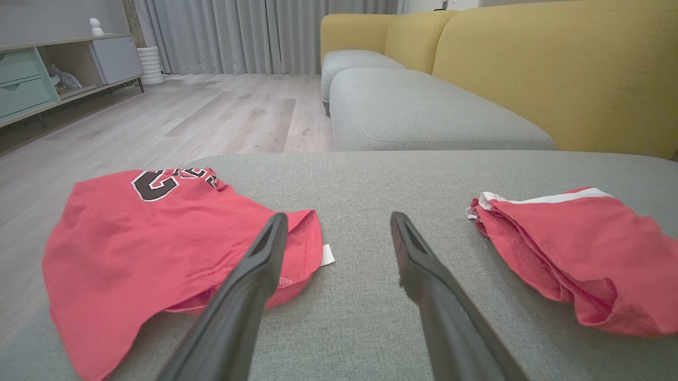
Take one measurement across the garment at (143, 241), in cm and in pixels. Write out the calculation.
True span ≈ 20.9 cm
Edge pixels: (66, 349), (196, 168)
Span in the image = √((196 - 66)² + (349 - 168)²) = 223 px
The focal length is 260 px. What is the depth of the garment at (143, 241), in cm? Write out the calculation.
Distance = focal length · true span / span in the image = 260 · 20.9 / 223 = 24.4 cm
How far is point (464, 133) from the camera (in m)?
0.670
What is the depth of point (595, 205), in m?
0.244
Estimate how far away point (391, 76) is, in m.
1.230
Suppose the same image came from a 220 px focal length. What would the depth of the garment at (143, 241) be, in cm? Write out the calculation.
Distance = focal length · true span / span in the image = 220 · 20.9 / 223 = 20.6 cm
